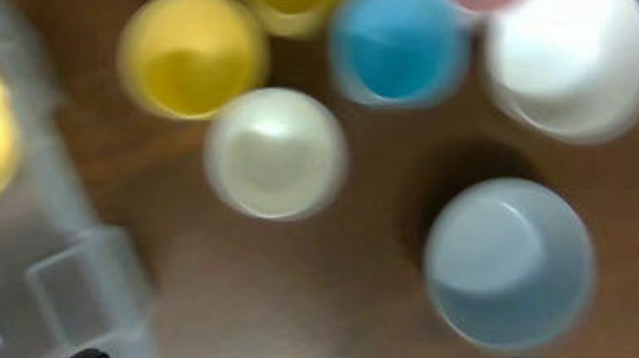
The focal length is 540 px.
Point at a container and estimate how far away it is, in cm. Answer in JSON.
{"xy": [25, 274], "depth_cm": 39.1}
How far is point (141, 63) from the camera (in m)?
0.321
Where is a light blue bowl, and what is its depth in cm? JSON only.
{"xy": [509, 258], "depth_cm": 42.0}
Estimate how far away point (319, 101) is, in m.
0.406
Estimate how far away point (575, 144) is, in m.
0.422
